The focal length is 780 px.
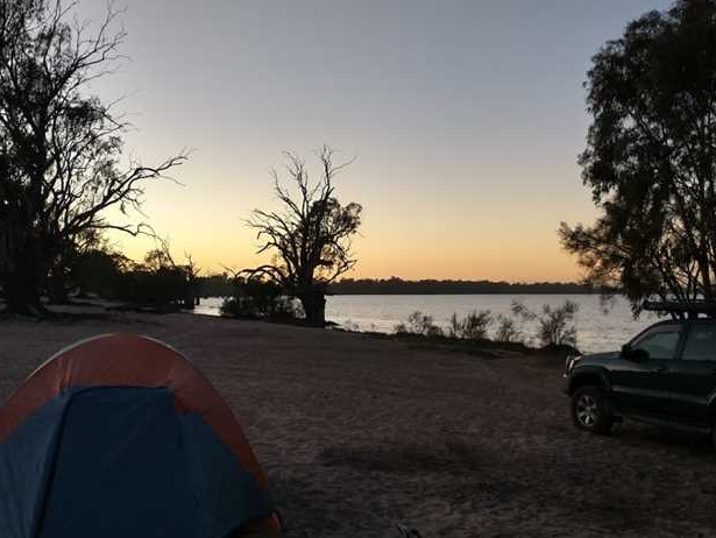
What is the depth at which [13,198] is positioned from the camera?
3039 centimetres

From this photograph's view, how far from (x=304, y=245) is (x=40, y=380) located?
42046 millimetres

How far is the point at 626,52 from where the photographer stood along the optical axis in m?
28.4

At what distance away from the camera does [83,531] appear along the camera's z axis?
18.7 feet

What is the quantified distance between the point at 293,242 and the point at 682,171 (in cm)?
2605

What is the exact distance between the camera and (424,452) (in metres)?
10.2

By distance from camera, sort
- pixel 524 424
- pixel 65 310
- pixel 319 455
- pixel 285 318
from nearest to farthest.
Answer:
pixel 319 455
pixel 524 424
pixel 65 310
pixel 285 318

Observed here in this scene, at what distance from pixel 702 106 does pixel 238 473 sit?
25146mm

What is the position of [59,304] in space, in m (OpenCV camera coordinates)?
(-19.14, 2.28, 50.06)

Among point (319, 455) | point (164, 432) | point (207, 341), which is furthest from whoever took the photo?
point (207, 341)

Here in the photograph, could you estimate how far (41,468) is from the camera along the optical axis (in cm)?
579

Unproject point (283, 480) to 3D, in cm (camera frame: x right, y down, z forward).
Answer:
(-81, 230, 848)

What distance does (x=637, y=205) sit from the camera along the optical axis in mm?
27771

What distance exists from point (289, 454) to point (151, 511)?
401 centimetres

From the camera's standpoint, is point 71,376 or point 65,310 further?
point 65,310

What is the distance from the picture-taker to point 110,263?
70.0m

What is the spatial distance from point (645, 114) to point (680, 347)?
1942cm

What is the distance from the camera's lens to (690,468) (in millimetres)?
9522

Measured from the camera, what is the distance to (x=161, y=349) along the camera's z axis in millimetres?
6939

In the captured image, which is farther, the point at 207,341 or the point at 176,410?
the point at 207,341

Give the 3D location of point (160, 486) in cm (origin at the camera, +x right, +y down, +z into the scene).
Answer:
(-151, 166, 596)

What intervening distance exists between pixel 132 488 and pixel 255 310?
43.8 metres

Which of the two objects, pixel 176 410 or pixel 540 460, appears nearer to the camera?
pixel 176 410
